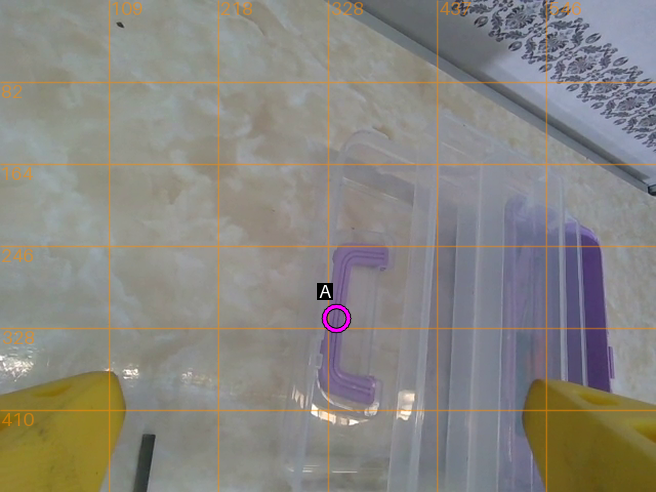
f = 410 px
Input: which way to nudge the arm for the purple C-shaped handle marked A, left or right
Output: Right.
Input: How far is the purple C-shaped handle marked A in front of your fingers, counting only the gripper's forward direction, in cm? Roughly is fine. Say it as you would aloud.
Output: Twenty centimetres.
